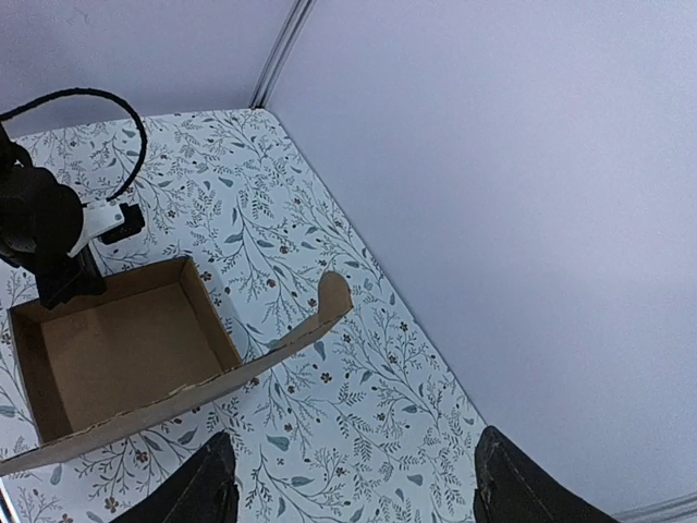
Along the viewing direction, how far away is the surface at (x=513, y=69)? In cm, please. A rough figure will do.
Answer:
45 centimetres
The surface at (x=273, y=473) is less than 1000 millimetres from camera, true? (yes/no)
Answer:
Yes
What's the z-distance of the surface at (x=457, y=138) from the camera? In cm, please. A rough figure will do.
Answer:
54 centimetres
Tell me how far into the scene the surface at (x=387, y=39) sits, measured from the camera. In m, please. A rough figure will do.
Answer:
0.58 metres
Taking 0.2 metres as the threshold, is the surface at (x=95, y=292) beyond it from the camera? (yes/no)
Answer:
Yes
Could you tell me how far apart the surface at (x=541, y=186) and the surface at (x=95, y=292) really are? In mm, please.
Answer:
610 millimetres
